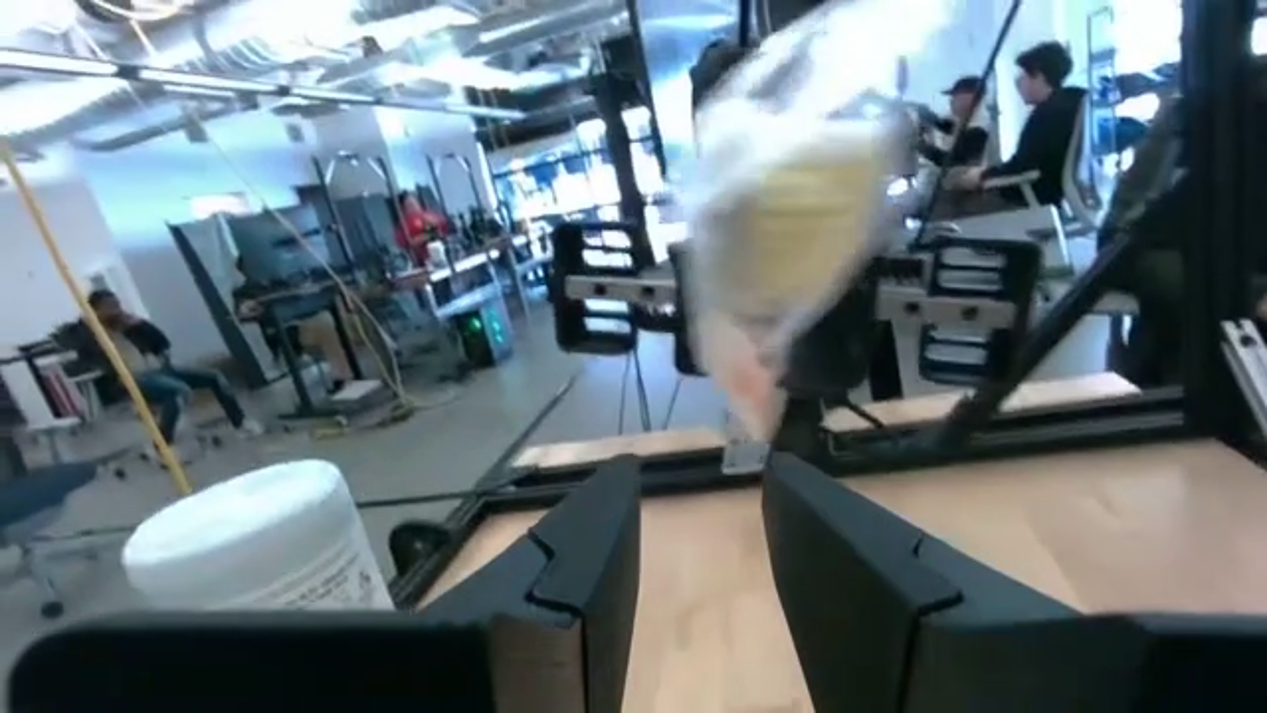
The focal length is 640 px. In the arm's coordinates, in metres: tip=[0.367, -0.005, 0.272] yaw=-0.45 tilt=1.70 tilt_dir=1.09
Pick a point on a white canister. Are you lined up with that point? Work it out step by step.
White canister: at (258, 545)
Going straight down, the gripper lands: below the image
Gap right in the image ≈ -0.210 m
Gap up in the image ≈ 0.172 m
Image right, in the arm's axes = (cos(yaw), sin(yaw)) = (cos(-0.45), sin(-0.45)) = (0.900, -0.435)
Image up, in the arm's axes = (-sin(yaw), cos(yaw)) = (0.435, 0.900)
Move = gap right · image right + gap up · image up = -0.210 · (0.900, -0.435) + 0.172 · (0.435, 0.900) = (-0.114, 0.246) m
Target = tip + move = (0.367, -0.005) + (-0.114, 0.246) = (0.253, 0.241) m
Distance to move = √((-0.114)² + 0.246²) = 0.271 m
Lined up (within 0.02 m)? 0.271 ≥ 0.02, so no
